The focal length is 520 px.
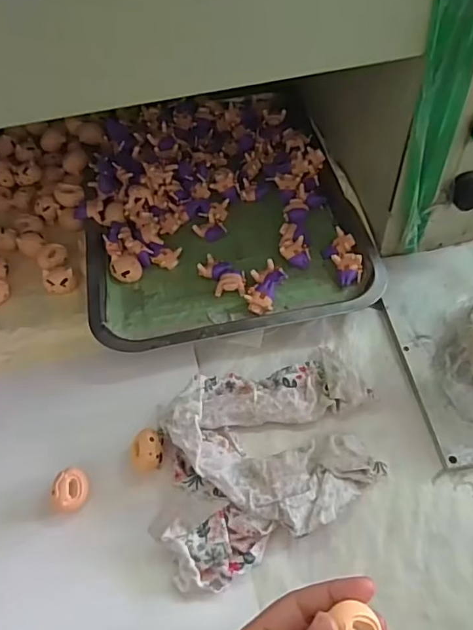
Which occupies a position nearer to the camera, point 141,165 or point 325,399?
point 325,399

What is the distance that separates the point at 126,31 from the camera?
0.549 metres

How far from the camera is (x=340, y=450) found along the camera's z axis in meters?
0.391

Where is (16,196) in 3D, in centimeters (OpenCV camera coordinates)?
(-23.4, -12.6, 54.6)

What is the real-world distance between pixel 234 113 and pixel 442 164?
0.266 meters

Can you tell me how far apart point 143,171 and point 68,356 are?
0.658ft

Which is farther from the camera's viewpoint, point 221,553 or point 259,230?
point 259,230

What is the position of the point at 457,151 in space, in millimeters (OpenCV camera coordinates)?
(175, -130, 406)

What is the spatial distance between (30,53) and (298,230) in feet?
1.074

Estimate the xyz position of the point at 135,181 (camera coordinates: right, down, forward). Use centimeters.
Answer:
(-10.3, -13.7, 52.6)

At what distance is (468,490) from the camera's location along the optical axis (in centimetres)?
37.8

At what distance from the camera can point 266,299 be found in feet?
1.492

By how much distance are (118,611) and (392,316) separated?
1.015 ft

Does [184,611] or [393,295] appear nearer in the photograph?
[184,611]

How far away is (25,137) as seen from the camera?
567mm

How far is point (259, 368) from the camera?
1.448 ft

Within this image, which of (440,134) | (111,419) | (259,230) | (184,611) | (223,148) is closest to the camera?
(184,611)

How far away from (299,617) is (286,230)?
32.5cm

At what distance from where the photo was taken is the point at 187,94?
605 mm

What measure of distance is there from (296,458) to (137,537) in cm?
12.7

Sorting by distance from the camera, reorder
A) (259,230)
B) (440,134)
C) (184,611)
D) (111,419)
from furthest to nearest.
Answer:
(259,230) > (111,419) > (440,134) > (184,611)

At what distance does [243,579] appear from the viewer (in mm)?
352

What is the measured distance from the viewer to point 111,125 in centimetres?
55.6
